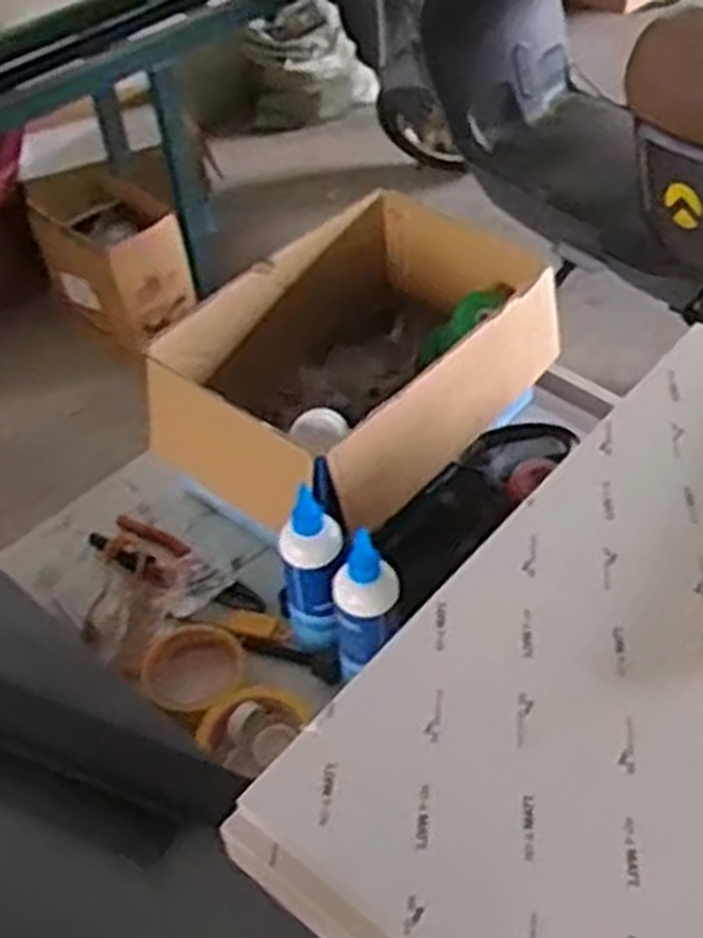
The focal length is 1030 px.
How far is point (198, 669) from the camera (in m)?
0.829
